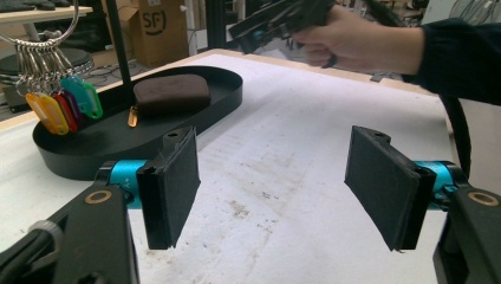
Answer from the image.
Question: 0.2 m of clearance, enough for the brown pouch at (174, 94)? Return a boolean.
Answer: true

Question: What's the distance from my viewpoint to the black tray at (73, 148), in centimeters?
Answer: The camera is 28.9 cm from the black tray at (73, 148).

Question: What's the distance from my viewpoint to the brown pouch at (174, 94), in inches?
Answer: Approximately 14.2 in.

